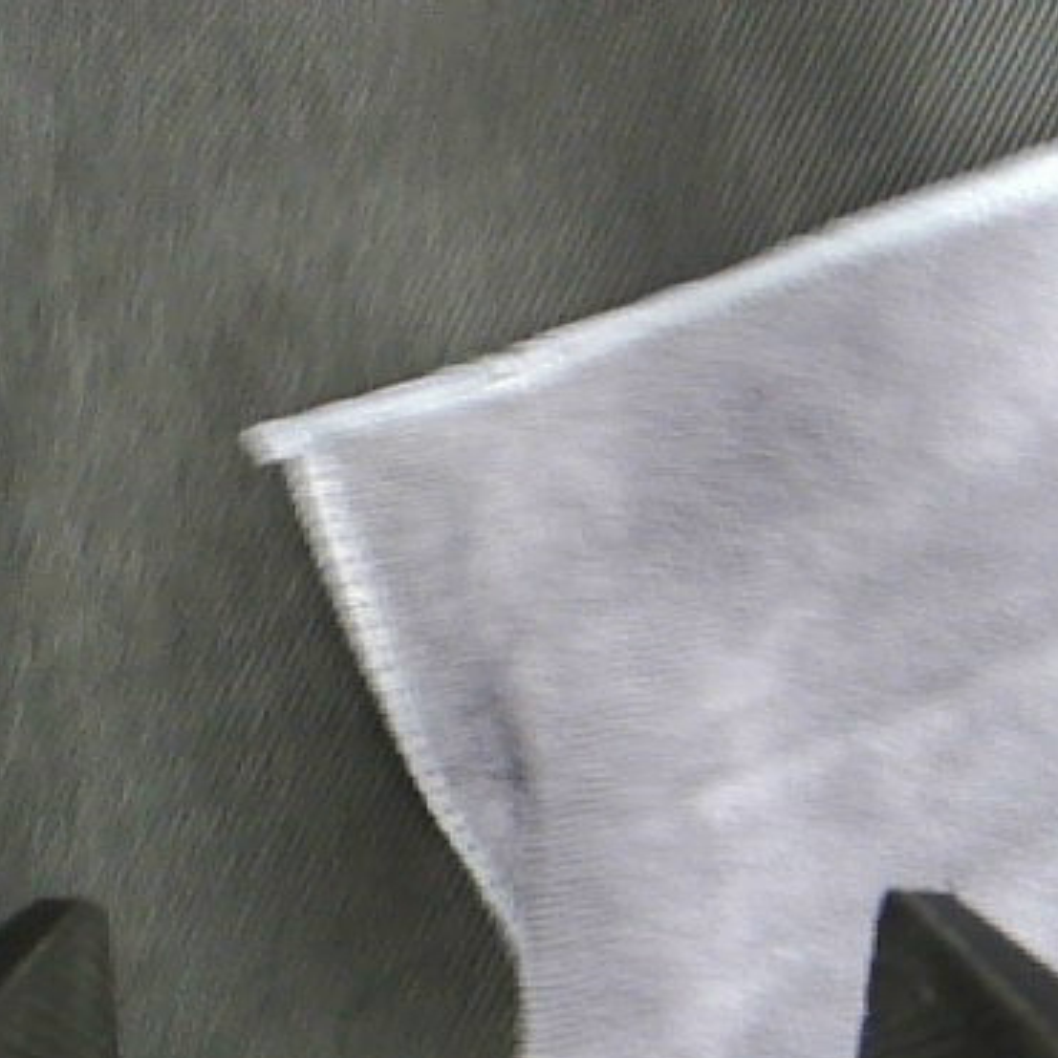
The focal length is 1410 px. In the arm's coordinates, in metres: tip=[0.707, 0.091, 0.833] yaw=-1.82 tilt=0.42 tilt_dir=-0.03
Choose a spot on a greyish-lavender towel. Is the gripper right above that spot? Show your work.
Greyish-lavender towel: at (953, 546)
Going straight down, the gripper lands at: (532, 857)
Gap right in the picture ≈ 0.065 m
Gap up in the picture ≈ 0.049 m
Picture right, in the arm's axes = (cos(yaw), sin(yaw)) = (cos(-1.82), sin(-1.82)) = (-0.247, -0.969)
Picture up, in the arm's axes = (-sin(yaw), cos(yaw)) = (0.969, -0.247)
Move = gap right × picture right + gap up × picture up = 0.065 × (-0.247, -0.969) + 0.049 × (0.969, -0.247) = (0.031, -0.075) m
Target = tip + move = (0.707, 0.091) + (0.031, -0.075) = (0.738, 0.016) m
Length of the move = √(0.031² + (-0.075)²) = 0.081 m
Lined up (within 0.02 m)? 0.081 ≥ 0.02, so no
